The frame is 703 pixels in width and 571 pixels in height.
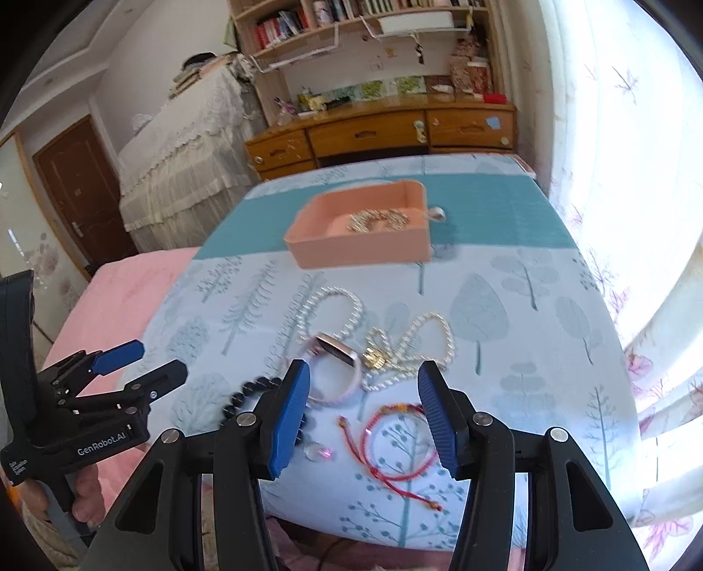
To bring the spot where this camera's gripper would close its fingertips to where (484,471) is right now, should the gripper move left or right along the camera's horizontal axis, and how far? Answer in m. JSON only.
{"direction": "right", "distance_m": 0.029}

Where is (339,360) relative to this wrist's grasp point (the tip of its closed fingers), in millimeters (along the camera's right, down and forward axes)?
(-23, 19, 116)

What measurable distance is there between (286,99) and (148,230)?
4.723 ft

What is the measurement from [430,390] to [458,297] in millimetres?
184

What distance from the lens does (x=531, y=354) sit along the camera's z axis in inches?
7.89

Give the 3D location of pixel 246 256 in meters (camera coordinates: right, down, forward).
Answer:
(-0.195, -0.075, 0.416)

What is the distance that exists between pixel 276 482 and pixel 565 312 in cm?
30.8

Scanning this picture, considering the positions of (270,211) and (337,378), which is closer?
(337,378)

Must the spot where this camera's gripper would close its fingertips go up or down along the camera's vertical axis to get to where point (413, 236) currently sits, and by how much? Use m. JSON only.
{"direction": "up", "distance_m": 0.106}

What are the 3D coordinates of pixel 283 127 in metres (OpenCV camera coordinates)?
(-0.374, -0.822, 1.041)

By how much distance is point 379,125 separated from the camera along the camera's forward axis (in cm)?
89.4

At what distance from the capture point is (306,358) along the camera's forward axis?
0.255m

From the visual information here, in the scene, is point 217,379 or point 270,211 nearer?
point 217,379

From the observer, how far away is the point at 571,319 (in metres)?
0.208

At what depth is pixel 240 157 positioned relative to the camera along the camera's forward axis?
1163mm

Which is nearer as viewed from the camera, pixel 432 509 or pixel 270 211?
pixel 432 509

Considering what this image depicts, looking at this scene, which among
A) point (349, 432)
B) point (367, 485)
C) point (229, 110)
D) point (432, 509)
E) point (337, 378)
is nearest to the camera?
point (432, 509)

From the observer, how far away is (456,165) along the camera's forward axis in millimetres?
479

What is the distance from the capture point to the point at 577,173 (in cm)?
40.3

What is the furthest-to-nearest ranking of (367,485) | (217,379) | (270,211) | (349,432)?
(270,211) → (217,379) → (349,432) → (367,485)

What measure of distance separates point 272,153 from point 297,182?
682mm

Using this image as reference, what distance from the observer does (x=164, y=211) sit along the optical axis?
4.434 ft

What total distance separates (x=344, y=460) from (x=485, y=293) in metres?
0.206

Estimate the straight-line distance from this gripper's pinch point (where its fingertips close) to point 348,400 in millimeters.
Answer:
101

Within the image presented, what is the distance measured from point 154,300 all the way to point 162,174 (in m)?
1.130

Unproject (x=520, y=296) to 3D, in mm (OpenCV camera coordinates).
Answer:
(162, -4, 243)

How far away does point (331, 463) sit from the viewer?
7.14 inches
